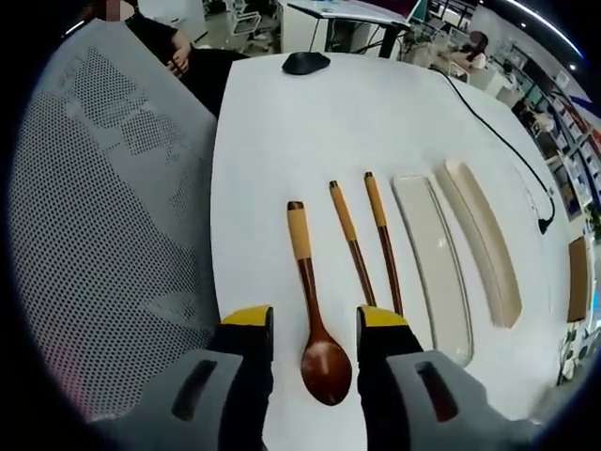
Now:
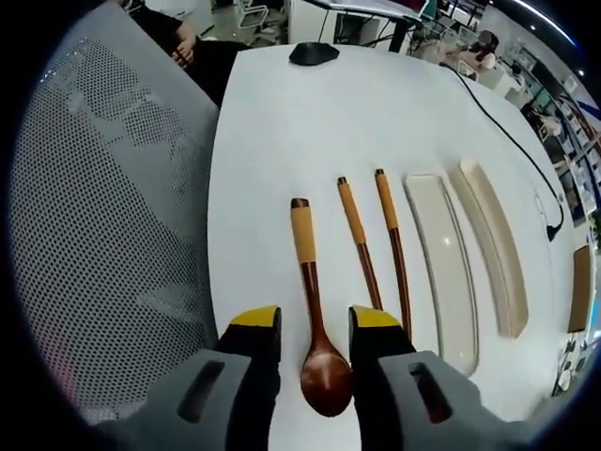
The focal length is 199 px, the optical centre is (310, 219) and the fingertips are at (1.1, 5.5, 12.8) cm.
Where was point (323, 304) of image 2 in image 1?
[319, 297]
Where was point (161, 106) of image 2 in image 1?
[158, 115]
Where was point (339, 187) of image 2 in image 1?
[331, 190]
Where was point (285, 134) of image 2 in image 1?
[280, 143]
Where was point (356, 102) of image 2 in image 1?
[346, 110]
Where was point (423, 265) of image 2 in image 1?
[411, 259]
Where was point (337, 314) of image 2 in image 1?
[332, 305]
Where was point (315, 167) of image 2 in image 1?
[308, 172]
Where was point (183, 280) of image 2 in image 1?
[183, 286]
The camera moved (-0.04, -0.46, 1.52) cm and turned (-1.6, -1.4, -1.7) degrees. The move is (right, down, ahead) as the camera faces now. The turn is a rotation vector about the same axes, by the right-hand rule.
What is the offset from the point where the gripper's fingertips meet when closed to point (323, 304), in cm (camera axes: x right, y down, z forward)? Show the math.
Same point in image 1: (319, 297)
Lens distortion: too large to triangulate
Estimated depth ≈ 14.2 cm
Right of the camera ≈ 1.0 cm
Down from the camera ≈ 6.5 cm
From the fingertips = (right, down, depth) - fingertips = (1.0, 6.5, 14.2) - (1.1, 5.5, 12.8) = (-0.1, 1.0, 1.4) cm
Would closing now pinch that exact spot? maybe
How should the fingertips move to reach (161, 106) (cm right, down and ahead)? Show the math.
Same point in image 1: (158, 115)
Lens distortion: too large to triangulate
Estimated depth ≈ 13.6 cm
Right of the camera ≈ -15.4 cm
Down from the camera ≈ -11.6 cm
From the fingertips = (right, down, depth) - fingertips = (-15.4, -11.6, 13.6) - (1.1, 5.5, 12.8) = (-16.5, -17.1, 0.8) cm
Would closing now pinch that exact spot? no
